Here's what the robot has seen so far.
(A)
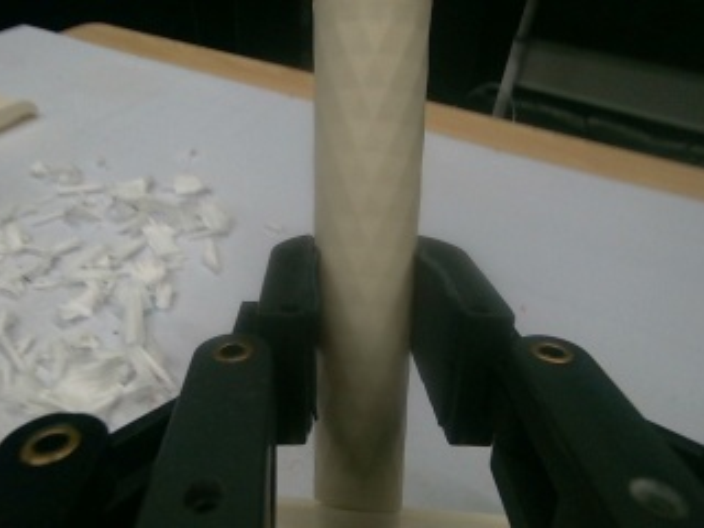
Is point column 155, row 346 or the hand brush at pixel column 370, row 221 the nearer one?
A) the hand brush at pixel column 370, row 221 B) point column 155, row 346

A

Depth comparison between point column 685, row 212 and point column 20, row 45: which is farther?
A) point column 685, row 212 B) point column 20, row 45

B

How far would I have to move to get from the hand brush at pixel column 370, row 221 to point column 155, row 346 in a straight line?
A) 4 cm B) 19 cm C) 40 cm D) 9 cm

B

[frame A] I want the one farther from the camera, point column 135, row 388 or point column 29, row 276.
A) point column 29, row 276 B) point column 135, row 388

A

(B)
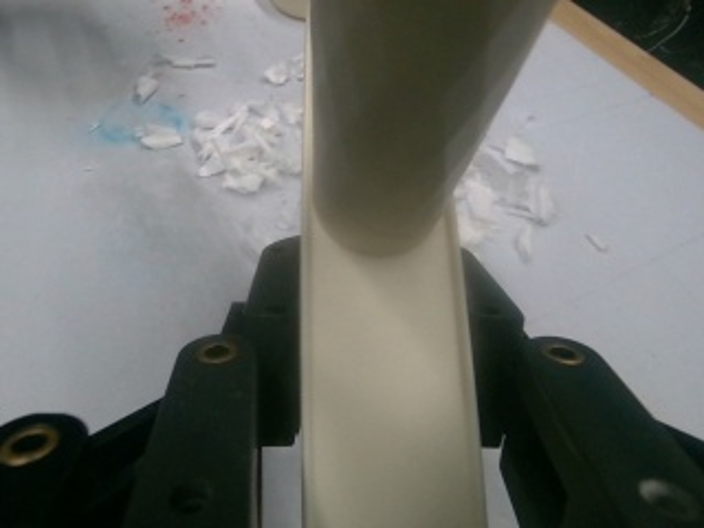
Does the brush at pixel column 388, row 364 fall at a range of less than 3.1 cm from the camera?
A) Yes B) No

B

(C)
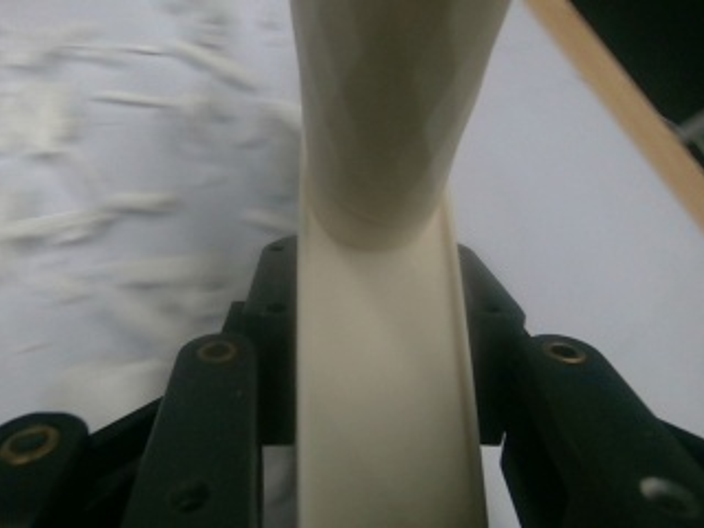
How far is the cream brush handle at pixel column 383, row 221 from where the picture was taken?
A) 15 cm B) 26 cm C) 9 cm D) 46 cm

C

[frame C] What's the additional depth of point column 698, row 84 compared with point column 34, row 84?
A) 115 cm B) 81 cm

A

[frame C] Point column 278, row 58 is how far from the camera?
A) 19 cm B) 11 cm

A

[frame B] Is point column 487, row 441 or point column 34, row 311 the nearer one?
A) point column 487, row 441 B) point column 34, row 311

A

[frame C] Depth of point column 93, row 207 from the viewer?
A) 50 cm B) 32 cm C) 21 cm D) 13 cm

D

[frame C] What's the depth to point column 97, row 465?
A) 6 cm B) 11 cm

A

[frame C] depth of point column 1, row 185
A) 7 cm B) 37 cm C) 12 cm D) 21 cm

C

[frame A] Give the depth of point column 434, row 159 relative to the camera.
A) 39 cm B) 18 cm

A

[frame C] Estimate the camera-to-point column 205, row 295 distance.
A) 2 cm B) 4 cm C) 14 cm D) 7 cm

C

